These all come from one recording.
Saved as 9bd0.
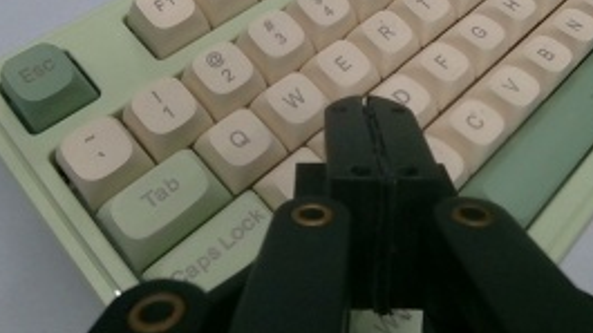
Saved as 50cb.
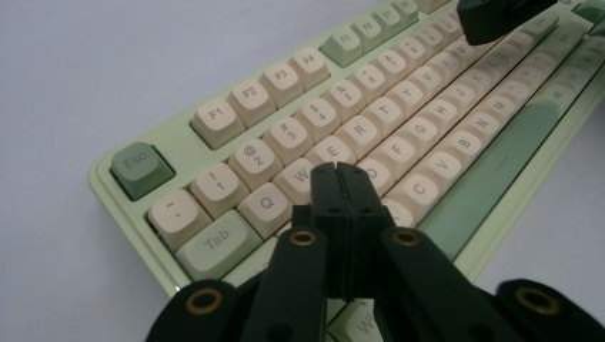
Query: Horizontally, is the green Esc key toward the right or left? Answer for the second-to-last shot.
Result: Left
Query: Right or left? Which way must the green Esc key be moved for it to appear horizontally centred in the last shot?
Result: Right
